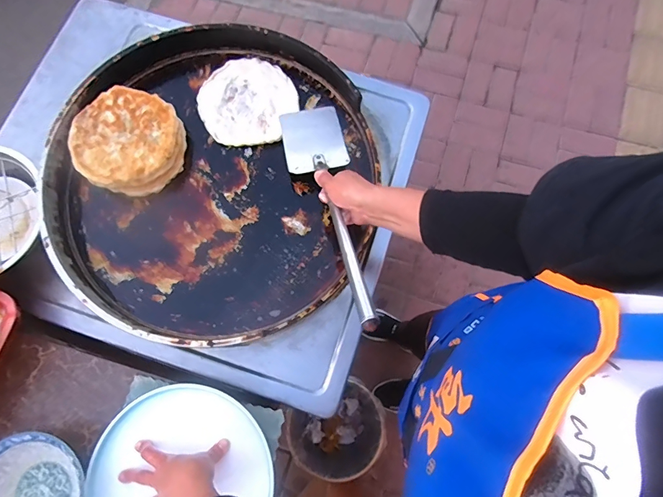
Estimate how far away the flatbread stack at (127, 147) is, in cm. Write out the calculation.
Edges: (67, 143), (187, 143)
Real size ~ 20.3 cm
Size in pixels = 187 - 67 = 120 px
Focal length ~ 390 px
Depth = focal length * real size / size in pixels = 390 * 20.3 / 120 = 66.0 cm
